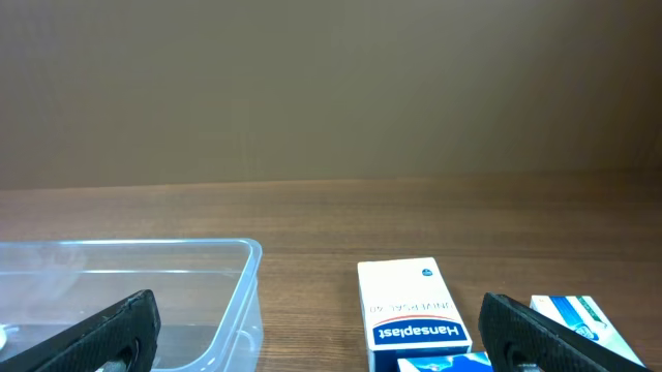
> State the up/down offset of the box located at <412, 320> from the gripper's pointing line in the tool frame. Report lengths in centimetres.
14.8cm down.
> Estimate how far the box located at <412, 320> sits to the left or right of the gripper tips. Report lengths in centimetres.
7.0cm to the right.
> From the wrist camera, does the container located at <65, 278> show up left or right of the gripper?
Left.
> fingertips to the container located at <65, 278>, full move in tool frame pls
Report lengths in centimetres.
25.3cm to the left, 14.3cm down, 17.9cm forward.
